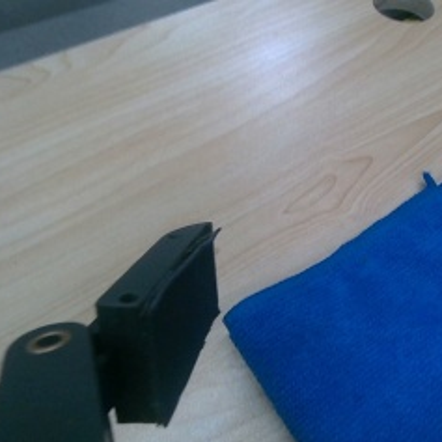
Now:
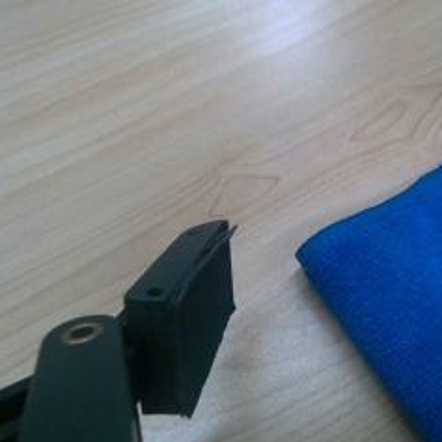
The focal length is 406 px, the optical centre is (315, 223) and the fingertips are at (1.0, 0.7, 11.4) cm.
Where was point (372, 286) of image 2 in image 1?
[282, 348]
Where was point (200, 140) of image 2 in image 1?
[152, 217]
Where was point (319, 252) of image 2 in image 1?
[241, 319]
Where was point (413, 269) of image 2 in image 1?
[322, 331]
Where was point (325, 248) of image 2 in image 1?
[245, 316]
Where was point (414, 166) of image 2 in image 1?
[339, 235]
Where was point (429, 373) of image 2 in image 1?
[324, 426]
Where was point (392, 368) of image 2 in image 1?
[296, 422]
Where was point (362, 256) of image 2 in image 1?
[276, 322]
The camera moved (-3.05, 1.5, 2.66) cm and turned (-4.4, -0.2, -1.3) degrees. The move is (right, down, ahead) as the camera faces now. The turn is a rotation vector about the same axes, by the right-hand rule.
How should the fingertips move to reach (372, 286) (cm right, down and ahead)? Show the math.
In image 1: (282, 348)
Lens distortion: small
Without the rotation = (282, 348) rotated by (4.4, 0.2, 1.3) degrees = (282, 314)
Disparity in x = 282 − 372 = -90 px
Pixels from centre = 282 − 315 = -33 px
Depth = (focal length × move right − pixels from centre × move ahead) / disparity = (406 × (-3.05) − (-33) × 2.66) / (-90) = (-1238.3 − (-87.78)) / (-90) = -1150.52 / (-90) = 12.8 cm
Right of the camera = (x − centre x) × depth / focal length = (372 − 315) × 12.8 / 406 = 1.8 cm
Down from the camera = (y − centre y) × depth / focal length = (286 − 223) × 12.8 / 406 = 2.0 cm
From the fingertips = (right, down, depth) − fingertips = (1.8, 2.0, 12.8) − (1.0, 0.7, 11.4) = (0.8, 1.3, 1.4) cm
If I closed now, would that point be between the fingertips? maybe
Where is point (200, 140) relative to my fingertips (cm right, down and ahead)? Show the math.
In image 1: (152, 217)
Lens distortion: small
Without the rotation = (152, 217) rotated by (4.4, 0.2, 1.3) degrees = (153, 182)
Disparity in x = 153 − 200 = -47 px
Pixels from centre = 153 − 315 = -162 px
Depth = (focal length × move right − pixels from centre × move ahead) / disparity = (406 × (-3.05) − (-162) × 2.66) / (-47) = (-1238.3 − (-430.92)) / (-47) = -807.38 / (-47) = 17.2 cm
Right of the camera = (x − centre x) × depth / focal length = (200 − 315) × 17.2 / 406 = -4.9 cm
Down from the camera = (y − centre y) × depth / focal length = (140 − 223) × 17.2 / 406 = -3.5 cm
From the fingertips = (right, down, depth) − fingertips = (-4.9, -3.5, 17.2) − (1.0, 0.7, 11.4) = (-5.9, -4.2, 5.8) cm
If I closed now, would that point be between the fingertips? no
